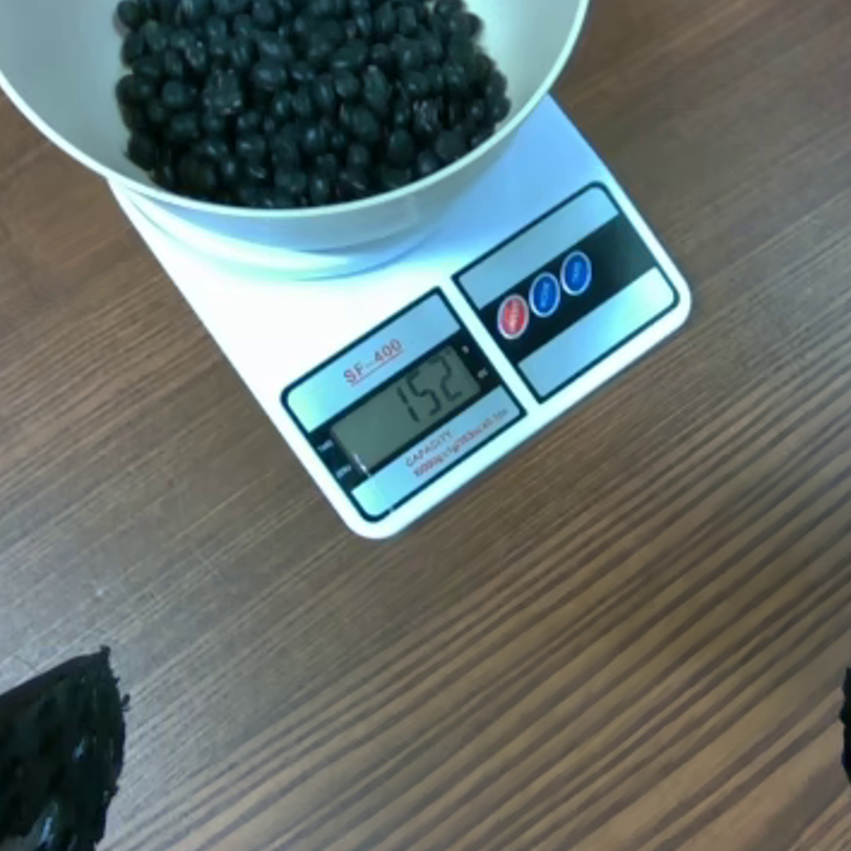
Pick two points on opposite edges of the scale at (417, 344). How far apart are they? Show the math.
Actual size ≈ 14.9 cm
Opposite edges: (240, 373), (578, 134)
Apparent size = √((578 − 240)² + (373 − 134)²) = 414 px
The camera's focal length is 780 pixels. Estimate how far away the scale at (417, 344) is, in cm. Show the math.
Depth = focal length × actual size / apparent size = 780 × 14.9 / 414 = 28.1 cm
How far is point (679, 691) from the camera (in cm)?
28.3
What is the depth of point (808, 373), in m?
0.307
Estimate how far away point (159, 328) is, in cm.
28.7
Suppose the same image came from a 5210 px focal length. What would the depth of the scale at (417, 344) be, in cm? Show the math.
Depth = focal length × actual size / apparent size = 5210 × 14.9 / 414 = 187.5 cm
